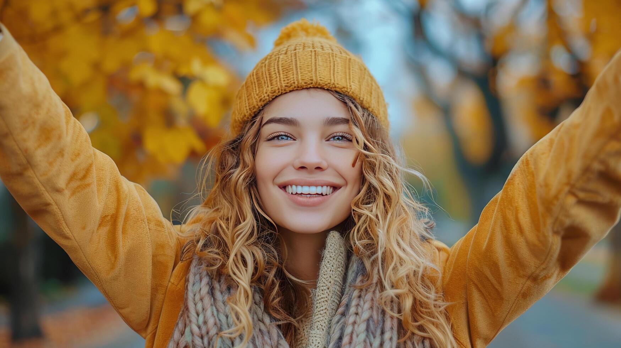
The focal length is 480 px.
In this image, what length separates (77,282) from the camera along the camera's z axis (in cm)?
505

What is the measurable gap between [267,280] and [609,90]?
121 cm

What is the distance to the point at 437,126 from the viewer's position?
5059 millimetres

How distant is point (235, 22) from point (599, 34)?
2396 millimetres

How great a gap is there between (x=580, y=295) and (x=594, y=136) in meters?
4.34

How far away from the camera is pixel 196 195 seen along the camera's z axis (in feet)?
6.72

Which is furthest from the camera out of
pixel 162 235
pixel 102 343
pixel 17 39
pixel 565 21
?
pixel 102 343

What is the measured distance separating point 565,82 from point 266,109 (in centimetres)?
330

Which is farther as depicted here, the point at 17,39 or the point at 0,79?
the point at 17,39

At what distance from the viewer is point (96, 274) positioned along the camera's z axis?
147 centimetres

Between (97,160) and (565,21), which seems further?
(565,21)

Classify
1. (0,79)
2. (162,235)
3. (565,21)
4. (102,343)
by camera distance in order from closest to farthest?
(0,79)
(162,235)
(565,21)
(102,343)

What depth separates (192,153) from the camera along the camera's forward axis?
391cm

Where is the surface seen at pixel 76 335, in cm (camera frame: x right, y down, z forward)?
(-221, 152, 454)

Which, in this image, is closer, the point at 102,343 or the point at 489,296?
the point at 489,296

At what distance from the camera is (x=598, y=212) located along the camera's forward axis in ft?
4.04

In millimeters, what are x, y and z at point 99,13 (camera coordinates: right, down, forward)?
(-1115, -848, 2539)

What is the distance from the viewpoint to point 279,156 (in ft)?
5.64

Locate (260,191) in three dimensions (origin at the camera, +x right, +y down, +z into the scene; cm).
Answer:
(-19, 7, 180)

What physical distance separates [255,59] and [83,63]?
197cm

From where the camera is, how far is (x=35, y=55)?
2582 mm

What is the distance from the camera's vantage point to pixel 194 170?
4938 millimetres

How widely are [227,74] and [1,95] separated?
1.96m
